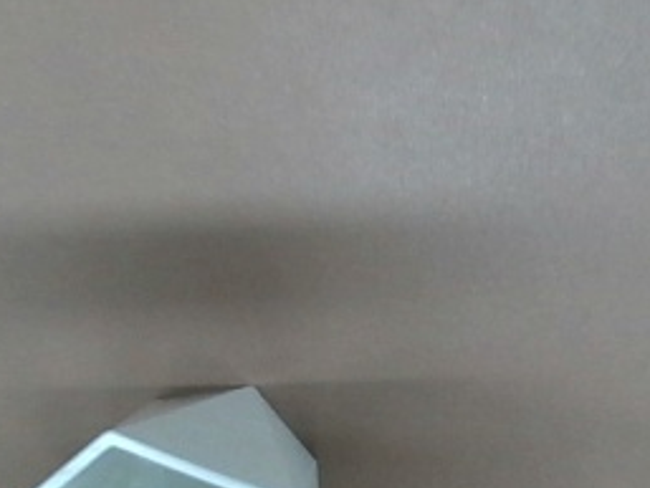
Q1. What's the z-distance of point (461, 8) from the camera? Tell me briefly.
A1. The z-distance from the camera to point (461, 8) is 29.9 centimeters.

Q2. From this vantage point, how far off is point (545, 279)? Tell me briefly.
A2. Point (545, 279) is at a depth of 30.5 centimeters.

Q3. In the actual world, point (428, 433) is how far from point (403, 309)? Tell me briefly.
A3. As the crow flies, point (428, 433) to point (403, 309) is 4.1 centimeters.

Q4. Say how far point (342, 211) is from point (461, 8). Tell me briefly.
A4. The real-world distance between point (342, 211) and point (461, 8) is approximately 7.2 centimeters.

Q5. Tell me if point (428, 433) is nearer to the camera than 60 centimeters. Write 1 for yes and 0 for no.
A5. 1

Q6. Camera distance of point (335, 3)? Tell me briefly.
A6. In camera coordinates, point (335, 3) has a depth of 30.2 centimeters.

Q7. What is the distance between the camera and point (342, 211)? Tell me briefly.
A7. The estimated depth of point (342, 211) from the camera is 30.7 centimeters.

